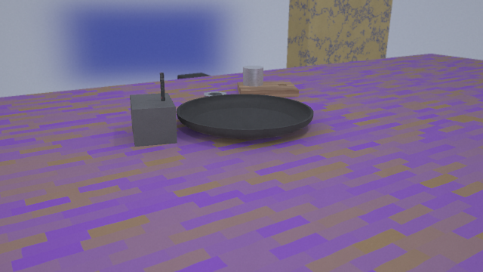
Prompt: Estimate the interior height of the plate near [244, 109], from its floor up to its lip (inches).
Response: 0.6

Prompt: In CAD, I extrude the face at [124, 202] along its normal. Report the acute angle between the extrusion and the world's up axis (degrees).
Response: 0

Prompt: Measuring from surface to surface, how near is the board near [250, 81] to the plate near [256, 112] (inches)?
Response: 2.5

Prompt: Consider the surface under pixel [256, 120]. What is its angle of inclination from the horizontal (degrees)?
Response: 0

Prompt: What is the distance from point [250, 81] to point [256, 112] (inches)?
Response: 5.4

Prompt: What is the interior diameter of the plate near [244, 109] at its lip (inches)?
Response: 6.3

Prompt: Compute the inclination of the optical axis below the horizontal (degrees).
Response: 19

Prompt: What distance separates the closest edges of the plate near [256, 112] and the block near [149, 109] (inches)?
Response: 0.3

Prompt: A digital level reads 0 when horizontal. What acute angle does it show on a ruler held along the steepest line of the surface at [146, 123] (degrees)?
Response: 90

